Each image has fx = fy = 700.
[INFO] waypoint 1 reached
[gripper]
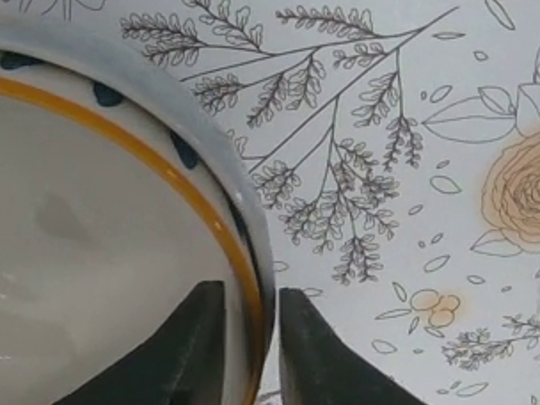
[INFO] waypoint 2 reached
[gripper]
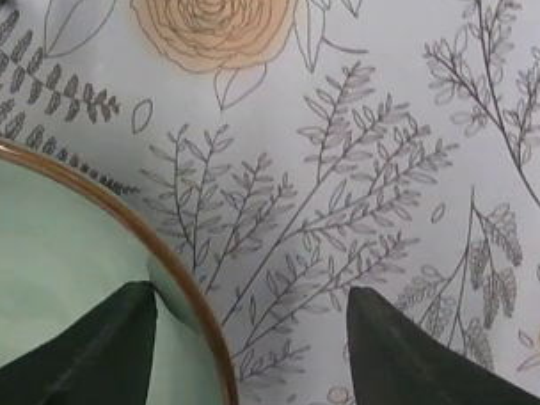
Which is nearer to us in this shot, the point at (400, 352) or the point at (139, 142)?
the point at (400, 352)

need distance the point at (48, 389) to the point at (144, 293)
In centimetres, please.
5.2 centimeters

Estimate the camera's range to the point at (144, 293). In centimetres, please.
13.9 centimeters

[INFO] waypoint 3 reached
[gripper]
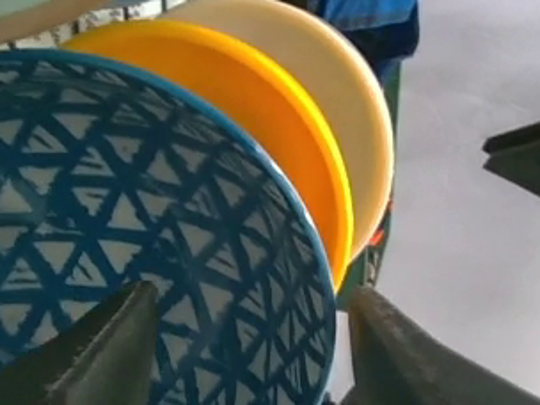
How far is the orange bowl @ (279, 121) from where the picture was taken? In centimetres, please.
18.8 centimeters

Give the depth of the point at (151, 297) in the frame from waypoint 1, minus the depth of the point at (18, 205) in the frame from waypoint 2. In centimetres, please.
4.1 centimeters

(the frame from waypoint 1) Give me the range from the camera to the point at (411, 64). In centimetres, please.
18.7 centimeters

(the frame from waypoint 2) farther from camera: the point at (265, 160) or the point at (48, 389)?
the point at (265, 160)

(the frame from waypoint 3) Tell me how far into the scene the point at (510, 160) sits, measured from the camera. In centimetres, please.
52.7 centimeters

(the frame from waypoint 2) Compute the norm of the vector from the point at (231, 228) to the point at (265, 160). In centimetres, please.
2.1 centimeters

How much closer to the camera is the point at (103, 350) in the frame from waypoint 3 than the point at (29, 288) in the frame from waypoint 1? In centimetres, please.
8.4 centimeters

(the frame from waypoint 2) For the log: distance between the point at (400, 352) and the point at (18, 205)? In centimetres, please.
9.0 centimeters

